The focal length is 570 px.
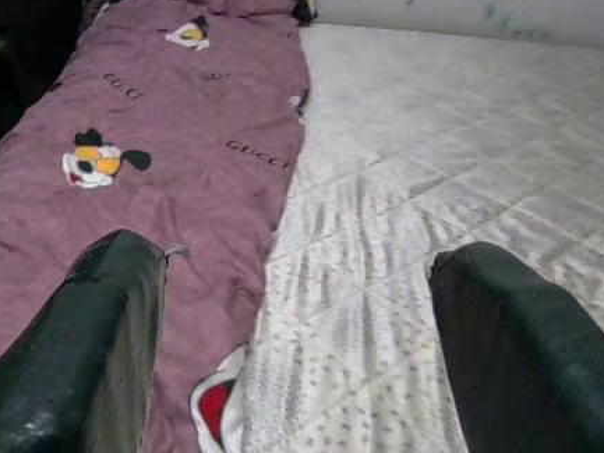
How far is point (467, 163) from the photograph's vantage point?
2.875 ft

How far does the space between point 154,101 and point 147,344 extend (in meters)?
0.871

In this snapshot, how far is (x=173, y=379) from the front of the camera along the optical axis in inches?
18.07

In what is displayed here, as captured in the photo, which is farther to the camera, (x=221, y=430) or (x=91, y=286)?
(x=221, y=430)

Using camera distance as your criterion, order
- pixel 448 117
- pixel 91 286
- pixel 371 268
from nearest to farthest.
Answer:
pixel 91 286
pixel 371 268
pixel 448 117

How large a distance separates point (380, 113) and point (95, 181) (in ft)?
1.654

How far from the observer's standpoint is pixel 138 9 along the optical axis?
1.170 m

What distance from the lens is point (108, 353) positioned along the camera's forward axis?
0.208ft

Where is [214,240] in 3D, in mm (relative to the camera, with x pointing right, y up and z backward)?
(-99, -15, -626)

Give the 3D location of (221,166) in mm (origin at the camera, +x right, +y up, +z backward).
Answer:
(-111, 81, -765)

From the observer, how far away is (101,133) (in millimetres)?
811

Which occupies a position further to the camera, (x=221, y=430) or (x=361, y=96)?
(x=361, y=96)

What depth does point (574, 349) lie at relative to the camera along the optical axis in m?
0.068

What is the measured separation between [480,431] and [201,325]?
44.4 cm

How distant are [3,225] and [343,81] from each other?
26.99 inches

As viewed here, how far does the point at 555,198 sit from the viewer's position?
82.1cm

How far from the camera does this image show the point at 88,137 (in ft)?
2.632

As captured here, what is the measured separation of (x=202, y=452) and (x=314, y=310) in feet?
0.689

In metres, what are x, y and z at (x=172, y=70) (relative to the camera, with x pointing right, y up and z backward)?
(-0.228, 0.273, -0.979)

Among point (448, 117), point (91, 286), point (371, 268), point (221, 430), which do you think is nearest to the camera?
point (91, 286)

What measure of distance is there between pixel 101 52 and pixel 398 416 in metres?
0.843

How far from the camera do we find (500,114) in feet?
3.371

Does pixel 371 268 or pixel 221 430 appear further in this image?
pixel 371 268
